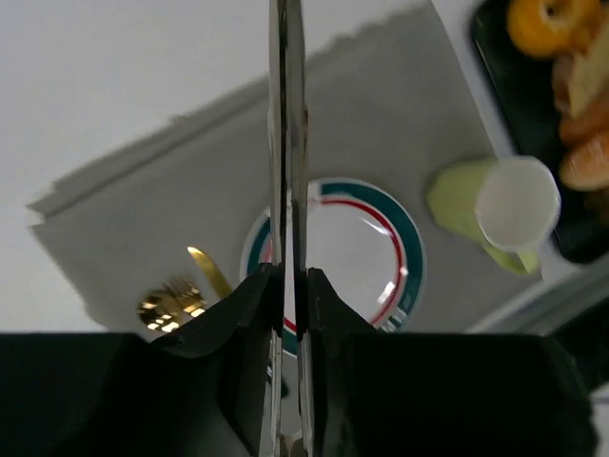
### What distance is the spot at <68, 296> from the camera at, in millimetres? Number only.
373

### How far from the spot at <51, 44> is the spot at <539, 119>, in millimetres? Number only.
524

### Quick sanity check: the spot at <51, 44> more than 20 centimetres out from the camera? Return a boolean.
true

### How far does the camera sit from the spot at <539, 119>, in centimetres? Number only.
44.0

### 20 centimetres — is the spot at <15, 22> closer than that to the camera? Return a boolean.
false

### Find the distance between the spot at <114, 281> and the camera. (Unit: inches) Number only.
14.4

